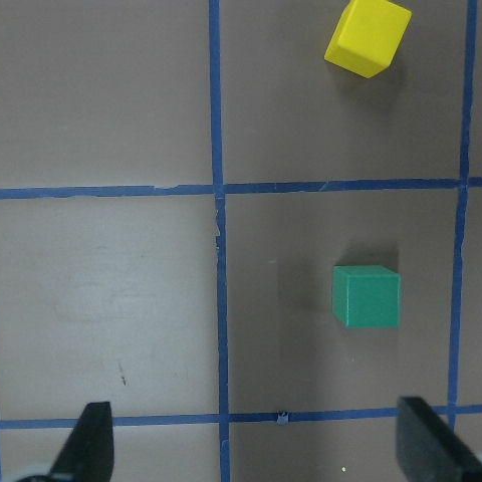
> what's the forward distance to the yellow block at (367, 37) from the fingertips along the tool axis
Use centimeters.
25.0
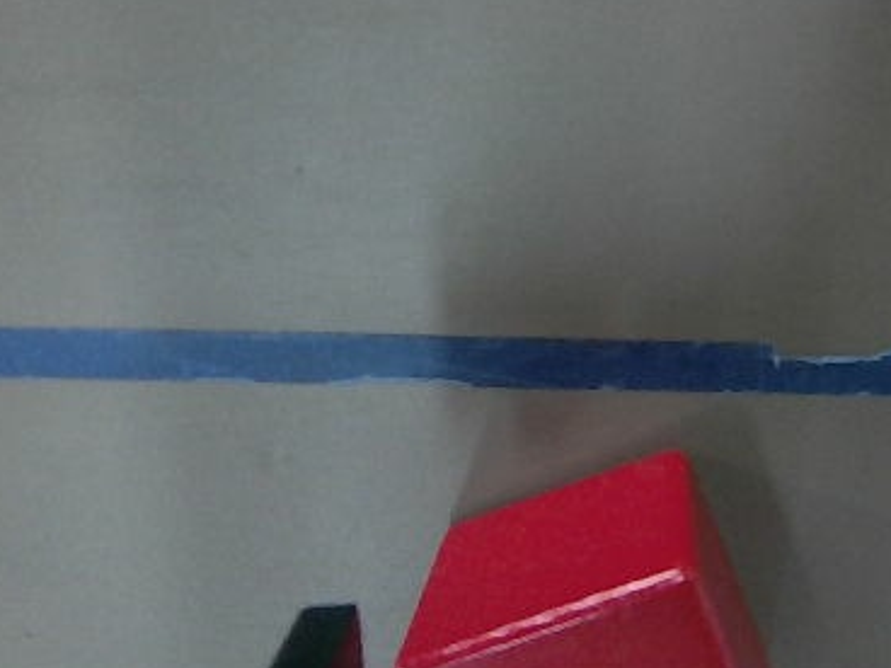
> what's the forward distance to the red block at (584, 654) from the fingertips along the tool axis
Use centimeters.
1.0
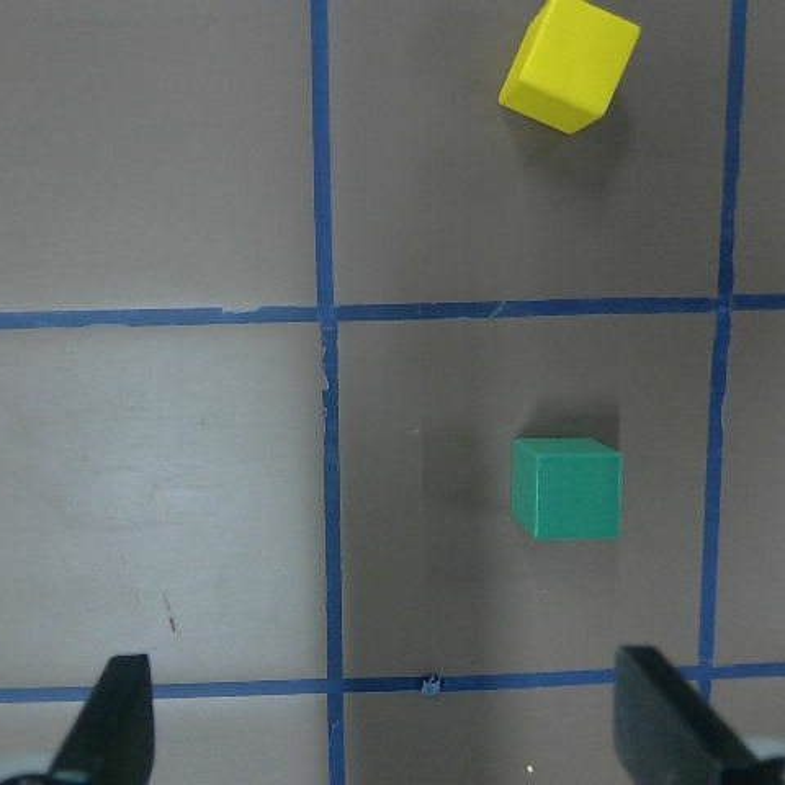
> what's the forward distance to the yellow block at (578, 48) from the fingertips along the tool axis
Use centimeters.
25.1
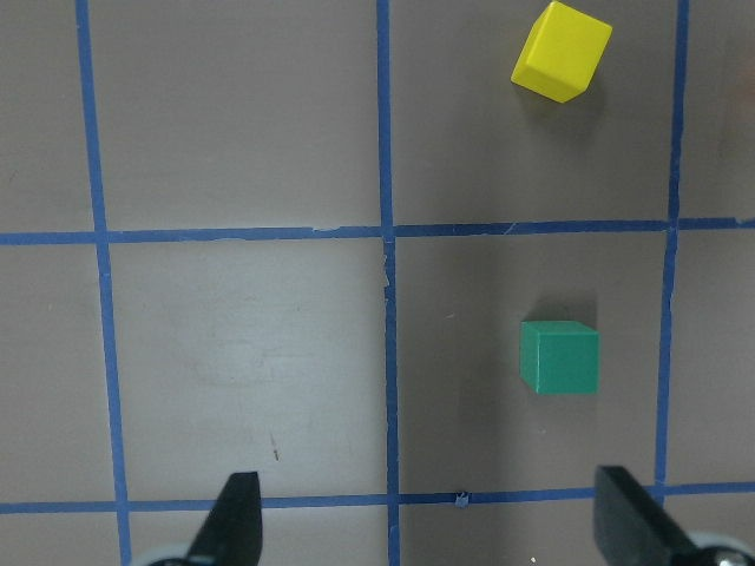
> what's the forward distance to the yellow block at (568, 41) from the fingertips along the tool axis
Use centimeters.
25.4
